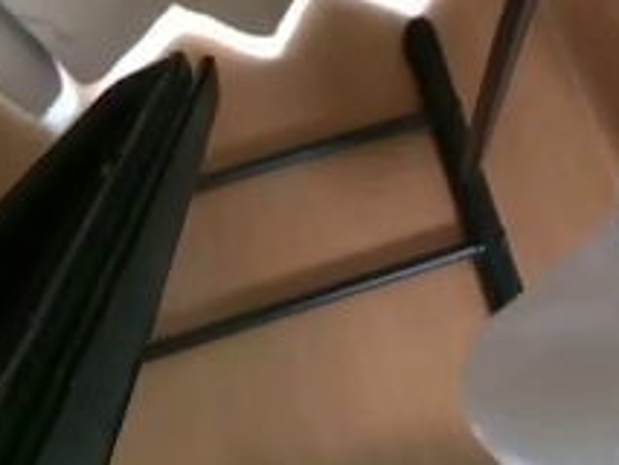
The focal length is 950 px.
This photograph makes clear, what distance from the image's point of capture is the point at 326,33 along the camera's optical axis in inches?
44.84

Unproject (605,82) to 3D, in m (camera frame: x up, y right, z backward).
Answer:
(0.181, 0.359, -1.098)

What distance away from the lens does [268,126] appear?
1118 millimetres

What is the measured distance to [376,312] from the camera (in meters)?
1.070

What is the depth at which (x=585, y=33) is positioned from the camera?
1115 millimetres

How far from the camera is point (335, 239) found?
42.76 inches

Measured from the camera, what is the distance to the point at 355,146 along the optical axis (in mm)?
1106

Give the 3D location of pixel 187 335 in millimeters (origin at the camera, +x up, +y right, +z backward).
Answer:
(-107, -124, -1073)

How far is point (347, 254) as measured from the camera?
1080mm

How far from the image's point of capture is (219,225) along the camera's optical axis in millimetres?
1109

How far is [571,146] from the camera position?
1084mm
